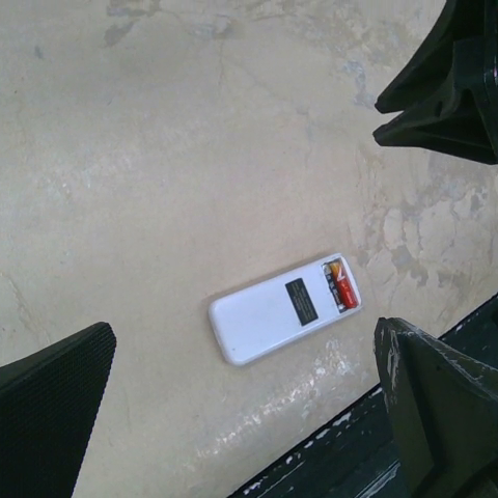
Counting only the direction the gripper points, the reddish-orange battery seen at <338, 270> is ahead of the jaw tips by 170 millimetres.
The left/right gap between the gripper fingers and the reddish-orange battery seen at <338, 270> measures 66 millimetres right.
